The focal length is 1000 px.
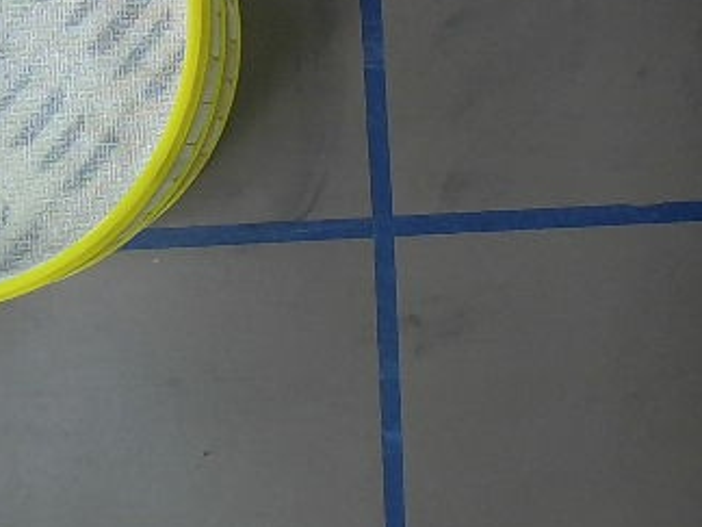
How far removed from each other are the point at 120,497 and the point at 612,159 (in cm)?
29.3

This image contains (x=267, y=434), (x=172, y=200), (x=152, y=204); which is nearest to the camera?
(x=152, y=204)

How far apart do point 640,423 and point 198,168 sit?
248mm

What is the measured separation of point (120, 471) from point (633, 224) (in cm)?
27.9

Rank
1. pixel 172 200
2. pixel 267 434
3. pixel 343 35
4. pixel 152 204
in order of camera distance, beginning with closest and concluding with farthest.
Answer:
pixel 152 204 < pixel 172 200 < pixel 343 35 < pixel 267 434

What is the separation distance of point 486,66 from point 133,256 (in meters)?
0.193

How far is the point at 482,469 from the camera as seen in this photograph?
50.3cm

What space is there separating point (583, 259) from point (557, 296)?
2.2cm

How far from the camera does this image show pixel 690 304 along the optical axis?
489mm

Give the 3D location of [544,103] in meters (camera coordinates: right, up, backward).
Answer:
(0.091, 0.076, -0.474)

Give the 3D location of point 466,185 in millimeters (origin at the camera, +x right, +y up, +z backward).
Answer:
(55, 37, -480)

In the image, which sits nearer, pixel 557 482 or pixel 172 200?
pixel 172 200

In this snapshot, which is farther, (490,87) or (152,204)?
(490,87)

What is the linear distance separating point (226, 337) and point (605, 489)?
200 millimetres

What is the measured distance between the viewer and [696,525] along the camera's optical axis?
1.663 feet

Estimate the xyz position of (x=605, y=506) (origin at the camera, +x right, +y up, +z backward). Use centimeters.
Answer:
(12.4, -11.9, -50.5)

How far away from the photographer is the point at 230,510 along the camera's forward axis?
1.661 feet

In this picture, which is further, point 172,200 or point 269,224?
point 269,224

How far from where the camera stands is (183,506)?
0.506 meters

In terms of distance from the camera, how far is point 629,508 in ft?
1.659

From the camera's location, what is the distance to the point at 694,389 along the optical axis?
49.6 cm

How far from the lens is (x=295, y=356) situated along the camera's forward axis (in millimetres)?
494

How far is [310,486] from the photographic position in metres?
0.504
